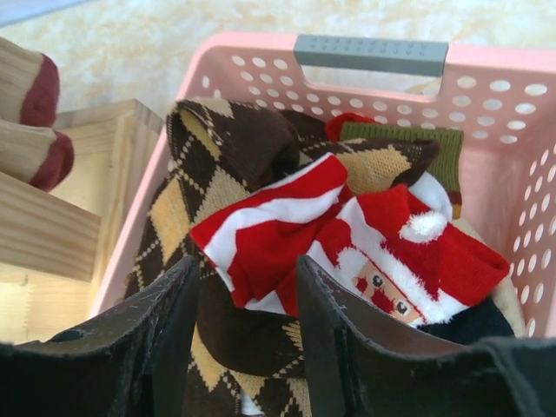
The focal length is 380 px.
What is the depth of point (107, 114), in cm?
29.4
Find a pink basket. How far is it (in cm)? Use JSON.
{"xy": [524, 97], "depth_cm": 18.0}
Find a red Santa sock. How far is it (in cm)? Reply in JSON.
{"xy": [401, 258], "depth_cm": 17.1}
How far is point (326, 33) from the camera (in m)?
0.308
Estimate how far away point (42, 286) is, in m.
0.331
